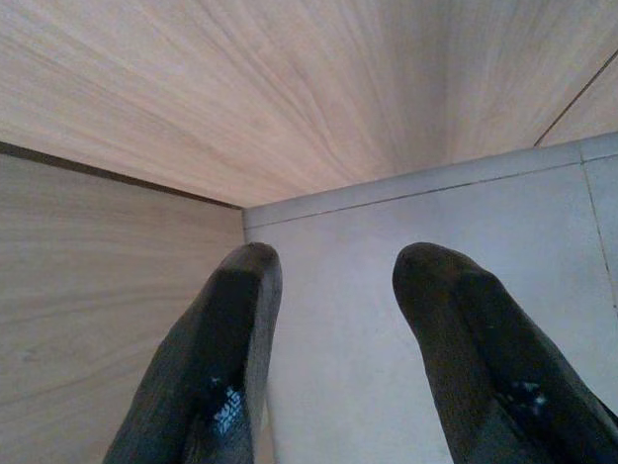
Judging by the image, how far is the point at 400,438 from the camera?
0.691 meters

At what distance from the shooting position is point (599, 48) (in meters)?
0.311

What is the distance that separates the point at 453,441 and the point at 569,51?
13.48 inches

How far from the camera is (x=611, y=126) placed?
0.557 metres

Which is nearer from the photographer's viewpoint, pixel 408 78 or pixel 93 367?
pixel 408 78

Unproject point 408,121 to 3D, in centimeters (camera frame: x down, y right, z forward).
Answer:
(-11.5, 10.4, 41.6)

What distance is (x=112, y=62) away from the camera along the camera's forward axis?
234 millimetres

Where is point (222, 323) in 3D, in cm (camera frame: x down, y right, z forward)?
(1.5, -1.4, 6.5)

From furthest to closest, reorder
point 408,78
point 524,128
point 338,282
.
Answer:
point 338,282 → point 524,128 → point 408,78

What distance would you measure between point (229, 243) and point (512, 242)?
47.4cm

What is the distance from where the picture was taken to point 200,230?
61.3 centimetres

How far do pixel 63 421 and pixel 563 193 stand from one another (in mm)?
723

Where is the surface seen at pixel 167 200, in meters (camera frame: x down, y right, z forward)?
(-0.043, -0.190, 0.544)

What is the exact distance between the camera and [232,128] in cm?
35.9

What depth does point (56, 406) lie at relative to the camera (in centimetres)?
35.9

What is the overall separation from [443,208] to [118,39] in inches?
22.73

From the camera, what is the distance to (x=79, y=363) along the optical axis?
0.387 m

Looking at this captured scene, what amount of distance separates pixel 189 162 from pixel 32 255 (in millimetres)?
169

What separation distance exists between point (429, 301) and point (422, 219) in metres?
0.636

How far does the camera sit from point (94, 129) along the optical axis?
1.041 ft

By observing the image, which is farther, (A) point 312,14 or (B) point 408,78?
(B) point 408,78

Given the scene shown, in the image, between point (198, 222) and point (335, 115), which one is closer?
point (335, 115)

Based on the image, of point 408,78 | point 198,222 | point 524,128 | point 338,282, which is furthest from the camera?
point 338,282
